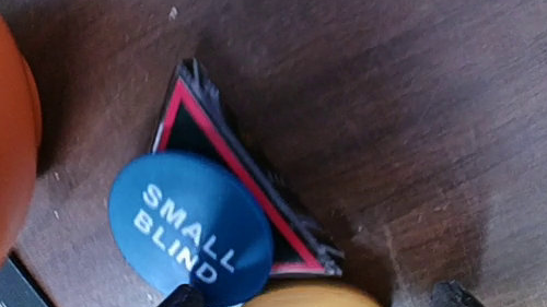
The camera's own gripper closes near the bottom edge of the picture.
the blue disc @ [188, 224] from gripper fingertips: 4.1 cm
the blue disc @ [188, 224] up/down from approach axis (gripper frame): up: 2.5 cm
